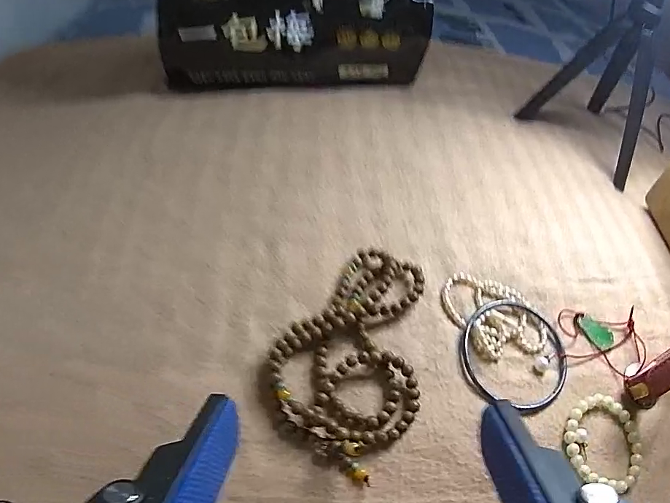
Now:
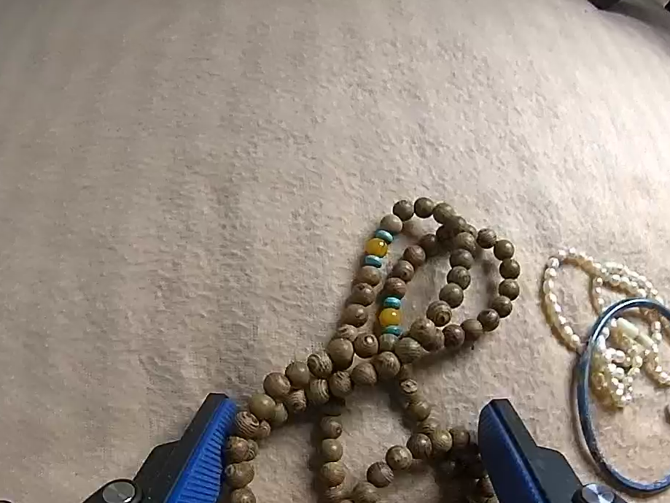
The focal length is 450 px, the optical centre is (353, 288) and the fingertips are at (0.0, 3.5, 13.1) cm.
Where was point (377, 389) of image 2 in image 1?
[348, 335]
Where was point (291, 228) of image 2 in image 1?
[306, 262]
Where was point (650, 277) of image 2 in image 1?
[520, 291]
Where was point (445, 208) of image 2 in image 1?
[385, 253]
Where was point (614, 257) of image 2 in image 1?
[494, 279]
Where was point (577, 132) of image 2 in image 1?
[476, 209]
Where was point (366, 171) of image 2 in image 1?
[344, 235]
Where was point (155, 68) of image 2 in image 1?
[226, 176]
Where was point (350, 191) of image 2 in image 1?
[336, 245]
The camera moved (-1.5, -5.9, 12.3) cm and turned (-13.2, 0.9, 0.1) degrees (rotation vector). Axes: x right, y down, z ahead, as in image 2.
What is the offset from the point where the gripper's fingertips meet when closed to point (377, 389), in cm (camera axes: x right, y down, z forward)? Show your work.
Match in image 1: (348, 335)
Lens distortion: small
Corrected for the turn = (348, 335) rotated by (13.2, -0.9, -0.1) degrees = (341, 231)
Shift in y = 231 − 389 = -158 px
Pixels from centre = 231 − 288 = -57 px
Depth = (focal length × move down − pixels from centre × move ahead) ÷ shift = (450 × (-5.9) − (-57) × 12.3) ÷ (-158) = (-2655 − (-701.1)) ÷ (-158) = -1953.9 ÷ (-158) = 12.4 cm
Right of the camera = (x − centre x) × depth ÷ focal length = (377 − 353) × 12.4 ÷ 450 = 0.7 cm
Down from the camera = (y − centre y) × depth ÷ focal length = (389 − 288) × 12.4 ÷ 450 = 2.8 cm
Offset = (right, down, depth) − fingertips = (0.7, 2.8, 12.4) − (0.0, 3.5, 13.1) = (0.7, -0.7, -0.7) cm
Between the fingers? yes
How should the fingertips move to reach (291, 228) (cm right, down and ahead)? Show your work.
Match in image 1: (306, 262)
Lens distortion: small
Corrected for the turn = (306, 262) rotated by (13.2, -0.9, -0.1) degrees = (297, 155)
Shift in y = 155 − 228 = -73 px
Pixels from centre = 155 − 288 = -133 px
Depth = (focal length × move down − pixels from centre × move ahead) ÷ shift = (450 × (-5.9) − (-133) × 12.3) ÷ (-73) = (-2655 − (-1635.9)) ÷ (-73) = -1019.1 ÷ (-73) = 14.0 cm
Right of the camera = (x − centre x) × depth ÷ focal length = (291 − 353) × 14.0 ÷ 450 = -1.9 cm
Down from the camera = (y − centre y) × depth ÷ focal length = (228 − 288) × 14.0 ÷ 450 = -1.9 cm
Offset = (right, down, depth) − fingertips = (-1.9, -1.9, 14.0) − (0.0, 3.5, 13.1) = (-1.9, -5.4, 0.9) cm
Between the fingers? no
